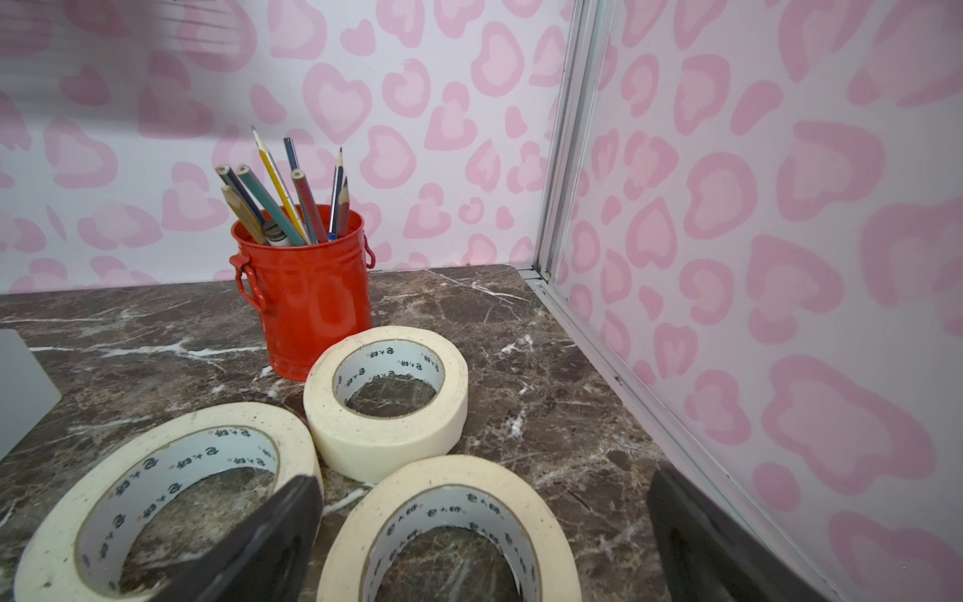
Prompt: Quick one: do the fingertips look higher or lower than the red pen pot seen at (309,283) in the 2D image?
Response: lower

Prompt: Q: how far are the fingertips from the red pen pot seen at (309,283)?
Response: 20.2 centimeters

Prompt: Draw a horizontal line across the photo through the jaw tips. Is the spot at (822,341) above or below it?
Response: above

